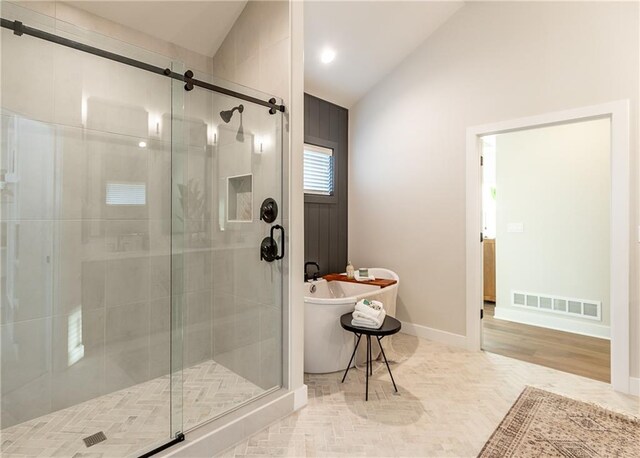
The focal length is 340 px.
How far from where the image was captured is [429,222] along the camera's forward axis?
3.54 metres

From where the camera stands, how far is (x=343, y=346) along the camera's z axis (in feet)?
9.18

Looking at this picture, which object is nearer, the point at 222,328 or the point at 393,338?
the point at 222,328

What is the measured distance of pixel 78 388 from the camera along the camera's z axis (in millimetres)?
2127

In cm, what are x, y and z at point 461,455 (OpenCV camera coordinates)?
(74, 119, 180)

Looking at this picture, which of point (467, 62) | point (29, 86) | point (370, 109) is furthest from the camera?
point (370, 109)

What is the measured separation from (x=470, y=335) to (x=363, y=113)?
8.81 ft

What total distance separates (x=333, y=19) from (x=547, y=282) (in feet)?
12.3

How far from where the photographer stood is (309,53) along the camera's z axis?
3.27 meters

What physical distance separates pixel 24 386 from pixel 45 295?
0.50 m

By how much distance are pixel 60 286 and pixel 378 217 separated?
2.98 m

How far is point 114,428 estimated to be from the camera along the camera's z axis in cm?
189

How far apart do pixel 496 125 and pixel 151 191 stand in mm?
2888

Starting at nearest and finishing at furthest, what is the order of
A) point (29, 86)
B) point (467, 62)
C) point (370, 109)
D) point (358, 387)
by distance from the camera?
point (29, 86)
point (358, 387)
point (467, 62)
point (370, 109)

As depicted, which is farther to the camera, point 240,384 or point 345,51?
point 345,51

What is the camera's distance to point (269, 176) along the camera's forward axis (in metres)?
2.30

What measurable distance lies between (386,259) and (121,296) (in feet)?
8.64

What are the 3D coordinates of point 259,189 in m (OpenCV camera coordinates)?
(-0.41, -0.27, 2.31)

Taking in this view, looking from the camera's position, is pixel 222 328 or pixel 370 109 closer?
pixel 222 328

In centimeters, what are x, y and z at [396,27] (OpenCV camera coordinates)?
(73, -193, 329)

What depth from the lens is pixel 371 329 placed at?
2.37 meters

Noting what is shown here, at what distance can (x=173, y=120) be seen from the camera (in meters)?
2.08

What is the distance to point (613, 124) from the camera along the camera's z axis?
2.49 m
